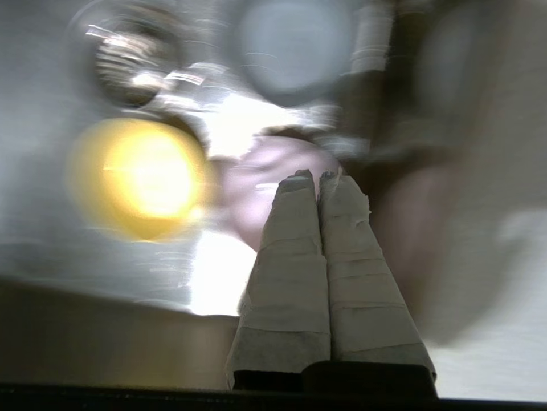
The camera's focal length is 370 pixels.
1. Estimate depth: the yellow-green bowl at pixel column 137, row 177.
roughly 379 mm
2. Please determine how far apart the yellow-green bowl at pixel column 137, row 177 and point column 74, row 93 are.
roughly 105 mm
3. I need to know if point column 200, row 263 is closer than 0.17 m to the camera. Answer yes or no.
no
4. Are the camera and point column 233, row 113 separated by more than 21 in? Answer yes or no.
no
